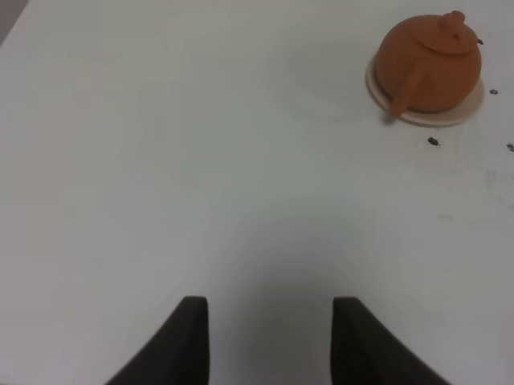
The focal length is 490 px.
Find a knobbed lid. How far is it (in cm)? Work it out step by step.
Location: (445, 34)
Edge pixels: (416, 39), (471, 29)
Size in the image = √((471 − 416)² + (39 − 29)²) = 56 px
Actual size ≈ 4.9 cm
Depth = focal length × actual size / size in the image = 490 × 4.9 / 56 = 42.9 cm
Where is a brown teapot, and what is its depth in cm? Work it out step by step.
Location: (427, 60)
Edge pixels: (421, 16), (434, 112)
Size in the image = √((434 − 421)² + (112 − 16)²) = 97 px
Actual size ≈ 8.4 cm
Depth = focal length × actual size / size in the image = 490 × 8.4 / 97 = 42.4 cm
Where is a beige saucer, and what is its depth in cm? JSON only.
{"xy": [455, 115], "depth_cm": 45.6}
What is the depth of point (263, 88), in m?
0.478
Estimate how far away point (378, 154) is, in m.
0.436
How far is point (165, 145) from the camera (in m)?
0.428
